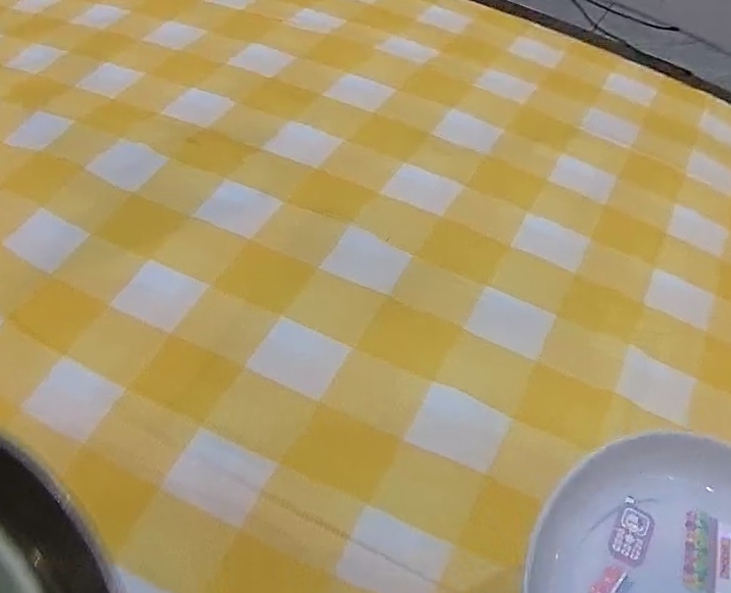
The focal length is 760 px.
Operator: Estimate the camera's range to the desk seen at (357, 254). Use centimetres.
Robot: 31.0
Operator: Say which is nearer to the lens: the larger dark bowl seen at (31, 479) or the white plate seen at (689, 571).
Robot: larger dark bowl
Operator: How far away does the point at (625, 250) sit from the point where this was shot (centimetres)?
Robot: 33.1
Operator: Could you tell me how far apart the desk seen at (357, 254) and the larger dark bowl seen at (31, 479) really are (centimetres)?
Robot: 19.2
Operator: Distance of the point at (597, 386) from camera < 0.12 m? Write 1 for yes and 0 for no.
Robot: 0
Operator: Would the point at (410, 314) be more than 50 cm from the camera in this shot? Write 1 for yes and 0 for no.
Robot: 0
